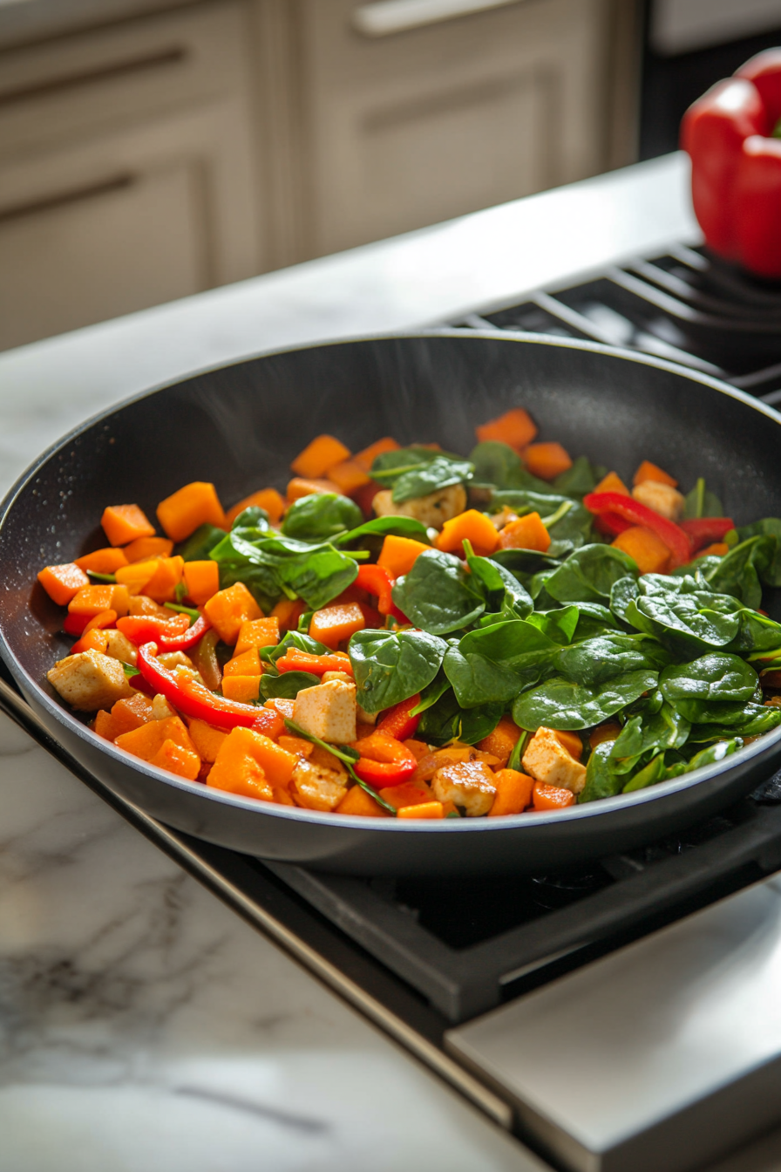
Operator: Could you tell me how far apart the spinach leaf seen at <579, 701> and the tofu cube seen at <424, 505> really are?
Robot: 0.148 meters.
Operator: What is the length of the tofu cube seen at <424, 505> at its widest or tallest, whichever is longer?
Robot: 0.037 meters.
